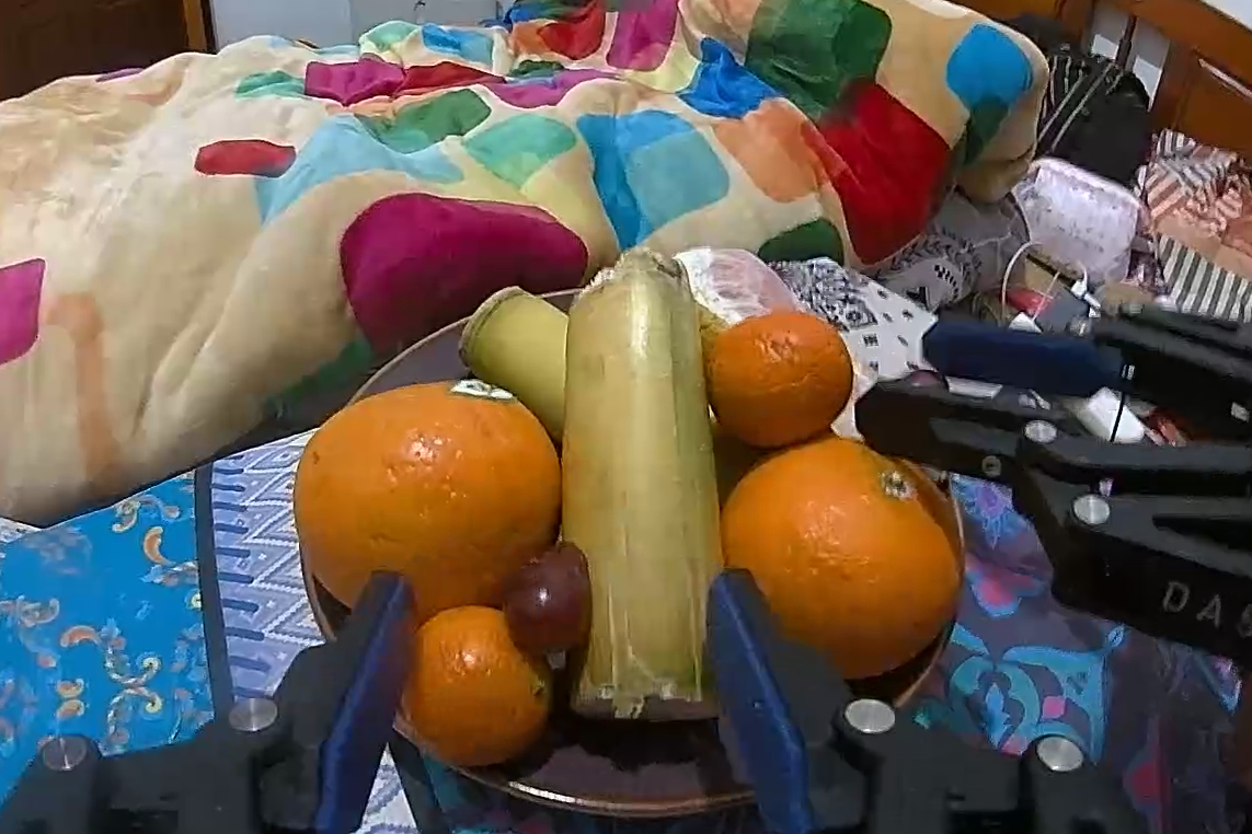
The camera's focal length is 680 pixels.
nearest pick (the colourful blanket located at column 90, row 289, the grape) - the grape
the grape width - 0.017 m
